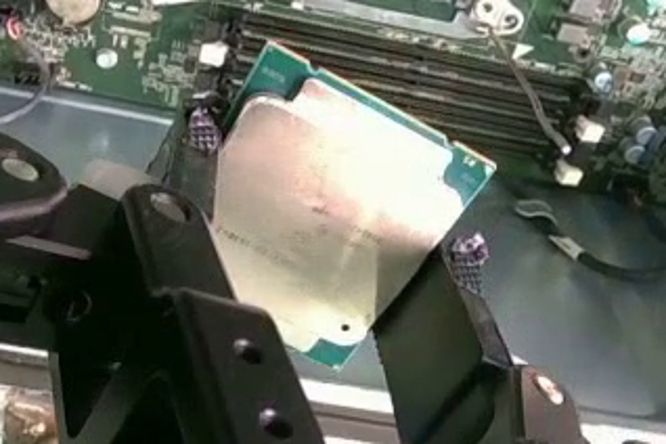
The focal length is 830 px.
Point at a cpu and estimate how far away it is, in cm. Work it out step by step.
Position in the image: (315, 206)
Edges: (216, 156), (417, 270)
Span in the image = sqrt((417 - 216)**2 + (270 - 156)**2) = 231 px
Real span ~ 4.2 cm
Distance = focal length * real span / span in the image = 830 * 4.2 / 231 = 15.1 cm
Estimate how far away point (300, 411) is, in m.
0.084
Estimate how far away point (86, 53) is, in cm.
32.1
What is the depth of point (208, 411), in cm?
7.9
